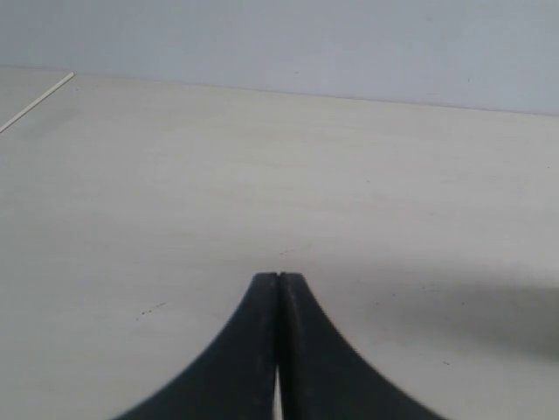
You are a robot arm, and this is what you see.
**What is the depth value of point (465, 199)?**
0.458 m

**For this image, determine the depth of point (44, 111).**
0.572 m

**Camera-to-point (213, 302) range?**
0.330 m

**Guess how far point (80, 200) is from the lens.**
0.423 m

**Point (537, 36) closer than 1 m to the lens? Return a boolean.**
true

